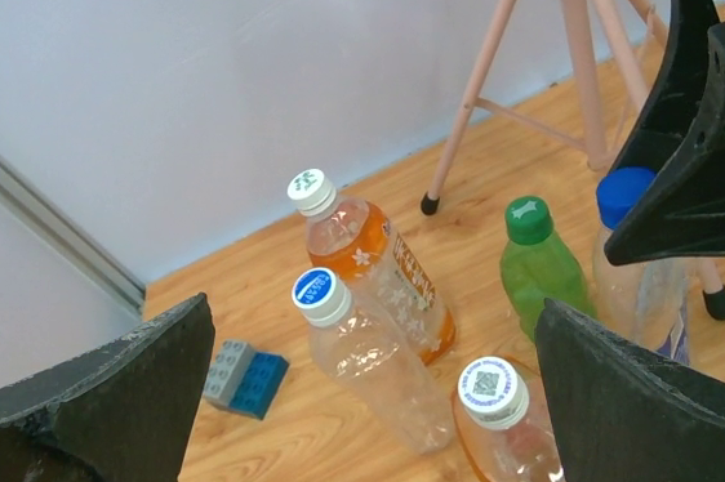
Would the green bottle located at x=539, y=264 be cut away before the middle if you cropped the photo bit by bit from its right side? yes
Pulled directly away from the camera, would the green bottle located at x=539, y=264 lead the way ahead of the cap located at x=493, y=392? yes
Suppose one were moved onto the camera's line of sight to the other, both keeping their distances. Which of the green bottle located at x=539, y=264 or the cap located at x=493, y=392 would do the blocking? the cap
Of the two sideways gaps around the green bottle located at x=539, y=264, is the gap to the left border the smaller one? no
